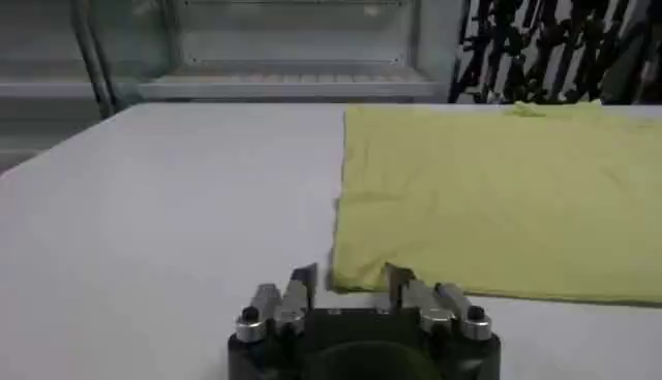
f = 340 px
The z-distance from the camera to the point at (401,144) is 0.447 metres.
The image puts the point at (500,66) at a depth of 1.108 metres.
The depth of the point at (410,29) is 1.299 metres.
